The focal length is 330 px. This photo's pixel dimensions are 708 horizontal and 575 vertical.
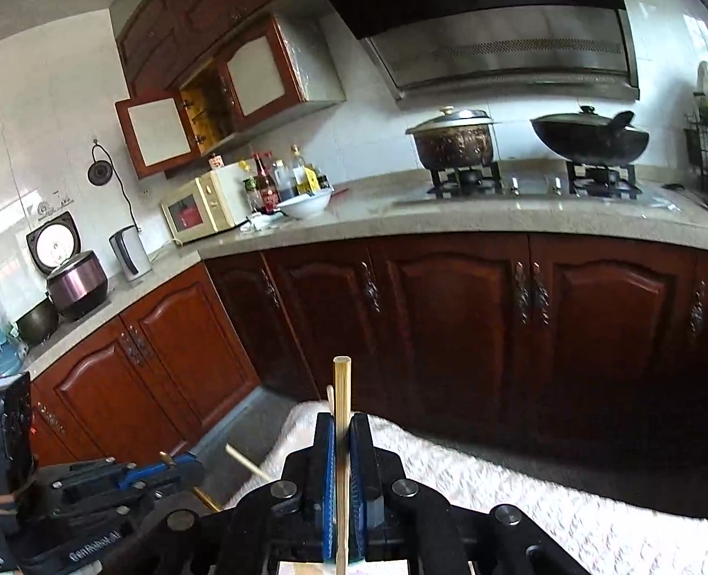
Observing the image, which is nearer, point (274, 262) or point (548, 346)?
point (548, 346)

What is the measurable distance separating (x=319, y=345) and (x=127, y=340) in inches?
28.33

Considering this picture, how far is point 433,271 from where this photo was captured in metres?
0.768

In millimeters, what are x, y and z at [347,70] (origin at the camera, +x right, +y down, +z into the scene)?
(-12, -895, 1141)

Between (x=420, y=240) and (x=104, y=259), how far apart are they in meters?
1.522

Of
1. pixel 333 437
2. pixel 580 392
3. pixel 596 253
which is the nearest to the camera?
pixel 333 437

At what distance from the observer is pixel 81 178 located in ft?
3.887

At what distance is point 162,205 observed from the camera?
1529 millimetres

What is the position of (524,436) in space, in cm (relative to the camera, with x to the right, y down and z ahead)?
(51.9, 42.0, 82.0)

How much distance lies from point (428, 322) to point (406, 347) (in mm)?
122

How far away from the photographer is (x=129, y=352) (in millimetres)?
994

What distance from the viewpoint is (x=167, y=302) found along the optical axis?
113.4 cm

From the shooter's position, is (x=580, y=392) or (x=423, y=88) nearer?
(x=580, y=392)

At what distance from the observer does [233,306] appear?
1307 millimetres

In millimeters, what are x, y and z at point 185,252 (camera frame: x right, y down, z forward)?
(-724, -175, 1307)

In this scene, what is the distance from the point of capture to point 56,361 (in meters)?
0.750

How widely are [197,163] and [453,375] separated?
1.784m

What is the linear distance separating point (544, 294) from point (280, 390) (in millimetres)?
1220

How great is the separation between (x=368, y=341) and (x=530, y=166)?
824 mm

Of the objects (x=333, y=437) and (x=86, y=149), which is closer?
(x=333, y=437)

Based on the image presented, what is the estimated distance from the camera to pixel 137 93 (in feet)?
4.150

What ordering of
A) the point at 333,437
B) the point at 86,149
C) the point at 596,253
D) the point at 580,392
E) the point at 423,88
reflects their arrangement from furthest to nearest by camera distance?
the point at 86,149 → the point at 423,88 → the point at 580,392 → the point at 596,253 → the point at 333,437

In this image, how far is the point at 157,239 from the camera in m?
1.578
